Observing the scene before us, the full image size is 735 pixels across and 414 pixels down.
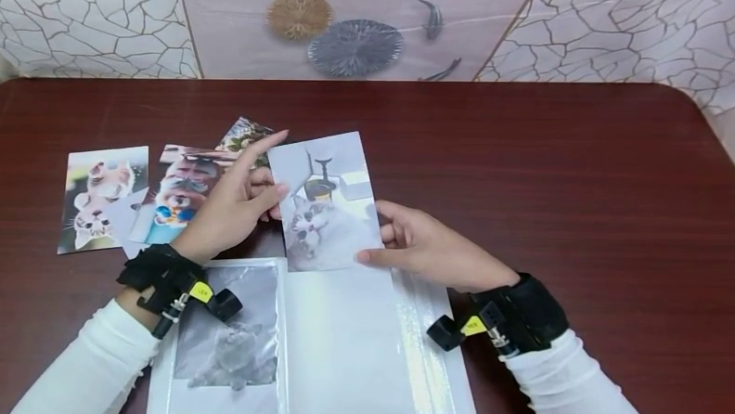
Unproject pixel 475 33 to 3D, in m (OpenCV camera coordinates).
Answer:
(0.131, -0.236, 0.568)

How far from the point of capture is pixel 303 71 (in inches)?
24.09

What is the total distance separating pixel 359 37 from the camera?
0.553 m

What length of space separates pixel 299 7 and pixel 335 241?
300mm

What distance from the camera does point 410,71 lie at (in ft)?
2.090

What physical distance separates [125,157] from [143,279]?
9.17 inches

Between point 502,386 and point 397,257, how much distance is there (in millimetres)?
175

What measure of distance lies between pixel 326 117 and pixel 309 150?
166 mm

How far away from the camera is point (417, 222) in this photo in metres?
0.443

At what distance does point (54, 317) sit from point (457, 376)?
1.360 ft

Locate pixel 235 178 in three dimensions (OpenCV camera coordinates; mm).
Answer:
(-131, -31, 435)

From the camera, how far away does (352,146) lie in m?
0.461

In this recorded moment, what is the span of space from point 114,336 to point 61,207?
22.5 centimetres

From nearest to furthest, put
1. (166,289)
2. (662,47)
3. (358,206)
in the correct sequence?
(166,289) → (358,206) → (662,47)

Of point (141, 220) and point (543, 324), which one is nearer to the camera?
point (543, 324)

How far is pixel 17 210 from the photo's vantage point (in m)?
0.474

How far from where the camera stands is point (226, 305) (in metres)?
0.421

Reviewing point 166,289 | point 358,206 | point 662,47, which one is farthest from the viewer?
point 662,47

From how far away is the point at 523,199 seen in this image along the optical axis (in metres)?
0.571

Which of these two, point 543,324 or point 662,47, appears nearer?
point 543,324

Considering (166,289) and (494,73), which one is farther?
(494,73)

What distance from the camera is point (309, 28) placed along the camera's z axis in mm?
530

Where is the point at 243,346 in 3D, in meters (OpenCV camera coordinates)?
(-0.123, 0.153, 0.447)
